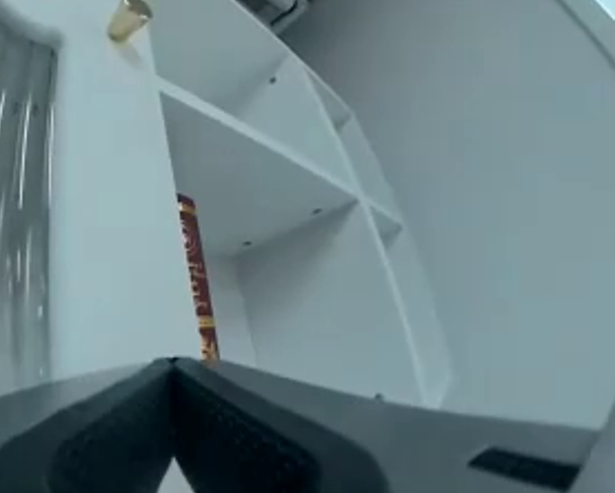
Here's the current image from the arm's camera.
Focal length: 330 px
Estimate the real-world distance between the brass knob @ (127, 18) and the point at (422, 89). Use millimeters.
1126 mm.
Find how much deeper the point at (365, 229) is than the brass knob @ (127, 18) in this image. Use millimeters.
381 mm.
Give me the depth of the point at (78, 34). Use millimeters.
112 mm.
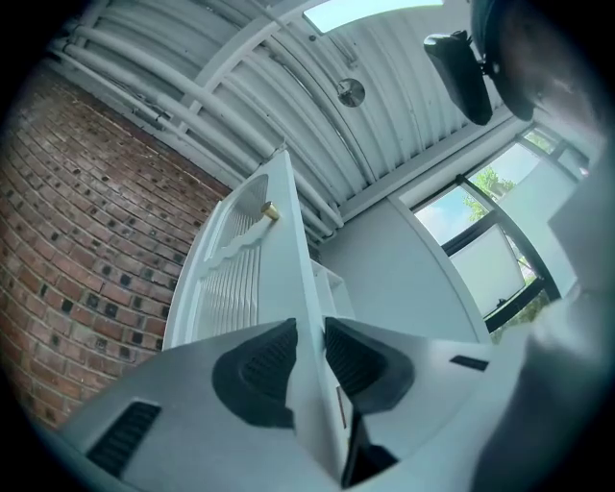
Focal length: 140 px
Estimate the real-world distance between the point at (405, 221) and the point at (429, 177). Use millimeters.
671 mm.
Find how much deeper the point at (353, 242) is than the point at (405, 221) in this image. Use millimeters.
284 mm.
Give me the depth of the point at (325, 200). Use millimeters.
1780 mm.
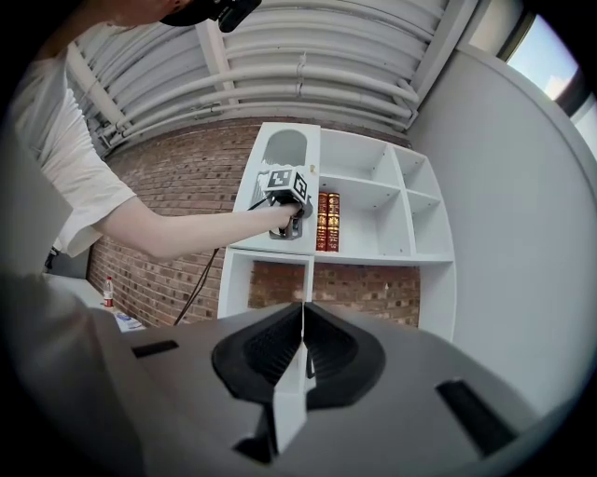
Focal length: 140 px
Estimate the real-world distance between the door @ (279, 164) and the point at (396, 312). Use millimeters.
1004 mm.
Give me the depth of the point at (261, 293). Use millimeters.
677 mm.
